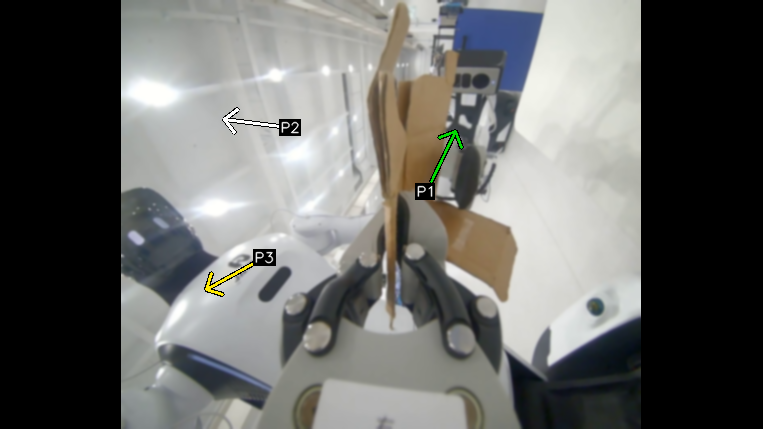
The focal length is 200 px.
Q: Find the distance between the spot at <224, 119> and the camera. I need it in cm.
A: 298.9
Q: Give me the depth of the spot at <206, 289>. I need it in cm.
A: 29.4
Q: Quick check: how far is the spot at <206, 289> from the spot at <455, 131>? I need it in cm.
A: 46.1
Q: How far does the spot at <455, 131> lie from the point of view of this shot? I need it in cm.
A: 28.2
